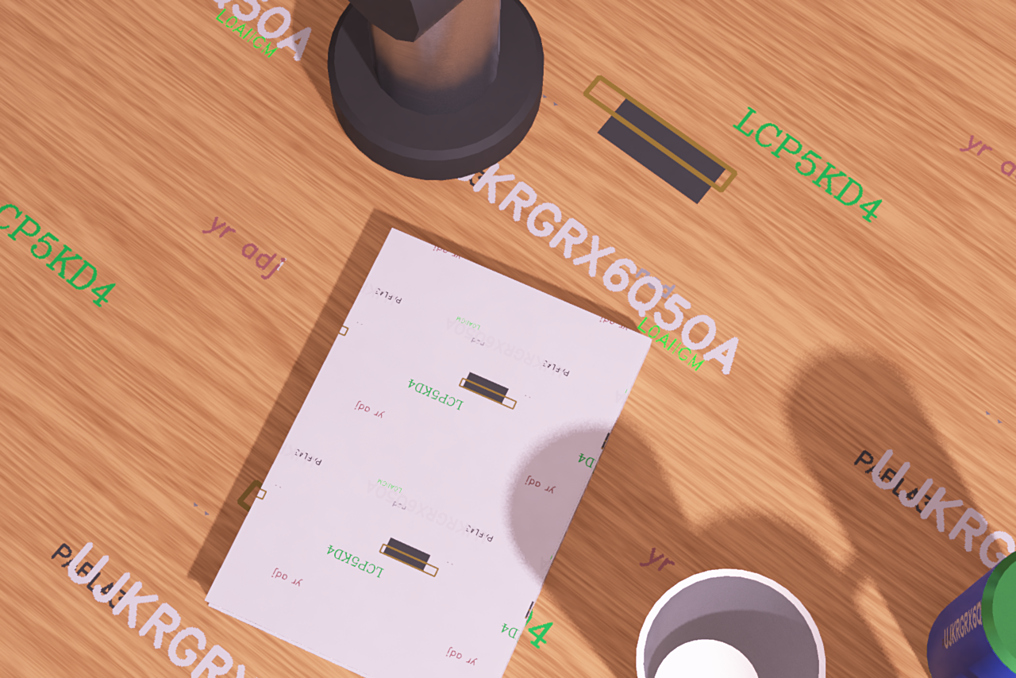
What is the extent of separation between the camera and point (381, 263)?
105.1cm

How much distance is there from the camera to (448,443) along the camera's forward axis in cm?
102.1

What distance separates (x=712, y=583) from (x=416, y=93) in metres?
0.302

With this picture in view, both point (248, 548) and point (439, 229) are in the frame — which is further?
point (439, 229)

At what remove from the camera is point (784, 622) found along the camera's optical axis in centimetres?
93.2

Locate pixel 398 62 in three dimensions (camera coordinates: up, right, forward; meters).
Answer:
(0.140, -0.056, 1.008)

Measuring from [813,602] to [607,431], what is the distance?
0.136m

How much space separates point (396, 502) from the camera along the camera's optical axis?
3.316ft

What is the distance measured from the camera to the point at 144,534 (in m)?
1.019

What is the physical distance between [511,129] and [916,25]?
24.4 cm

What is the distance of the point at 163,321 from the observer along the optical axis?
105.5 cm

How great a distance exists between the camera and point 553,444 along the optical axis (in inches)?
40.22

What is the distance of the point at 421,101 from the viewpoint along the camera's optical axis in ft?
3.421

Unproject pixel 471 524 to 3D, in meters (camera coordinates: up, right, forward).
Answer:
(-0.094, -0.018, 1.008)

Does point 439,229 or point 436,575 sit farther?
point 439,229

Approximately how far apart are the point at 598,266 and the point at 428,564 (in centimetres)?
18.9

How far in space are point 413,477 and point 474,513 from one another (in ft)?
0.119

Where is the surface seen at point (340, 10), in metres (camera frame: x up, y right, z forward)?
(0.184, -0.094, 1.115)

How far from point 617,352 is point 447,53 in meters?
0.179

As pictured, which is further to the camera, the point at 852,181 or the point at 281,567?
the point at 852,181

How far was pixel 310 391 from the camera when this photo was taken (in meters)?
1.029
